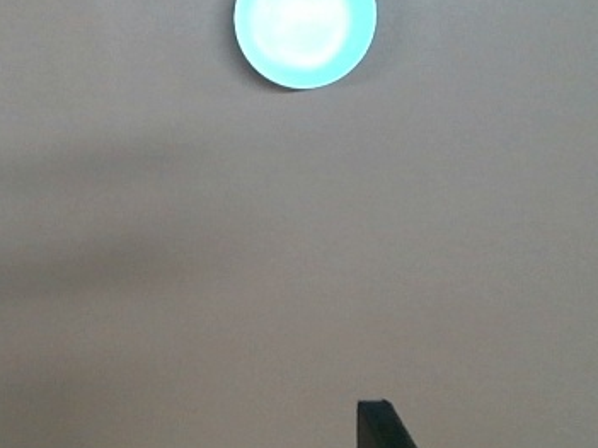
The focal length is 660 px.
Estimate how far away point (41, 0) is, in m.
0.602
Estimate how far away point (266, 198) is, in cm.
63.1
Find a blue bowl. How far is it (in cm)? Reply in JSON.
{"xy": [305, 12], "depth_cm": 59.5}
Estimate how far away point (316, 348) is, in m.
0.656
